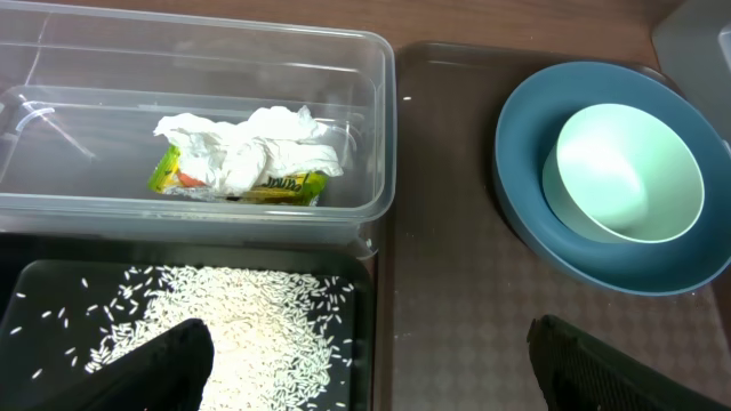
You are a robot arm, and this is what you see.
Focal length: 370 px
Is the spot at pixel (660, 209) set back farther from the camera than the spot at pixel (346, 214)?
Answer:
yes
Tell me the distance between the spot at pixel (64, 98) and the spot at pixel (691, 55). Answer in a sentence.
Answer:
The spot at pixel (691, 55) lies at a distance from the spot at pixel (64, 98) of about 58.8 cm.
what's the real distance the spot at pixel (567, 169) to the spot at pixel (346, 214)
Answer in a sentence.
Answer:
Taking depth into account, the spot at pixel (567, 169) and the spot at pixel (346, 214) are 23.0 cm apart.
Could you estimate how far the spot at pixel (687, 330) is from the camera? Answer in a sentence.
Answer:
From the lens, the spot at pixel (687, 330) is about 29.7 cm away.
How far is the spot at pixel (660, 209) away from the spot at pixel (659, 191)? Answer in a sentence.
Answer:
The spot at pixel (659, 191) lies at a distance from the spot at pixel (660, 209) of about 2.0 cm.
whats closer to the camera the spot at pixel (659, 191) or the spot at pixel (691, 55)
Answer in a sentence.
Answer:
Weighing the spot at pixel (659, 191) against the spot at pixel (691, 55) for camera distance, the nearer is the spot at pixel (659, 191).
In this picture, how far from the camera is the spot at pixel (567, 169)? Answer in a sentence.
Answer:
The spot at pixel (567, 169) sits 33.1 cm from the camera.
